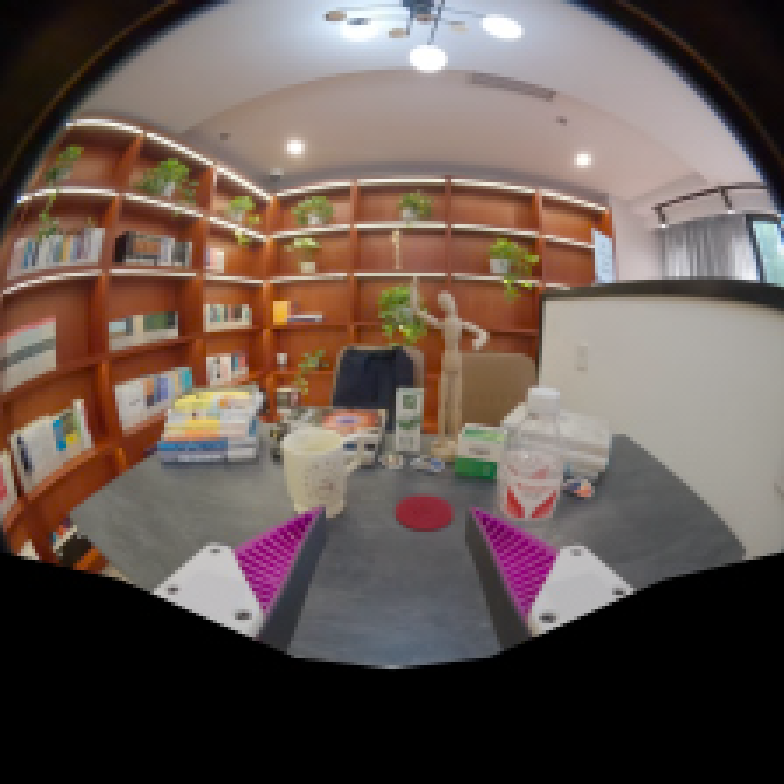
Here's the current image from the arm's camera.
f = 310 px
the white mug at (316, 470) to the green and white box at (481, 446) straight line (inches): 11.3
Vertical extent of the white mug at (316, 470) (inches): 4.4
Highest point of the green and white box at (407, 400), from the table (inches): 5.0
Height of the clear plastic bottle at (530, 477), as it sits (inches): 8.5
